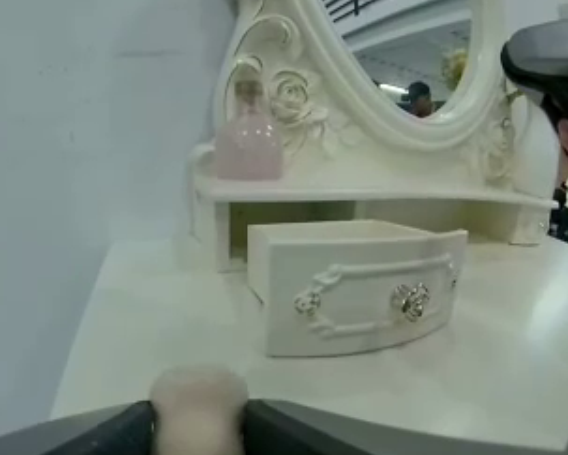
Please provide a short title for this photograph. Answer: Ornate White Vanity with Drawer
Find the distance between the spot @ 357,285 and the camera. In centimeters, please. Answer: 17.1 centimetres
Identify the one closer to the camera: the point at 40,366 or the beige egg-shaped makeup sponge @ 197,435. Answer: the beige egg-shaped makeup sponge @ 197,435
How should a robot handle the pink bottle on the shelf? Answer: It should grip the bottle gently around its body and keep it upright, as it may be fragile.
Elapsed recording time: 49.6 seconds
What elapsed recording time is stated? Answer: 49.6 seconds
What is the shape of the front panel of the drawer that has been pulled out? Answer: The front panel is roughly rectangular with a gently curved, bowed face.
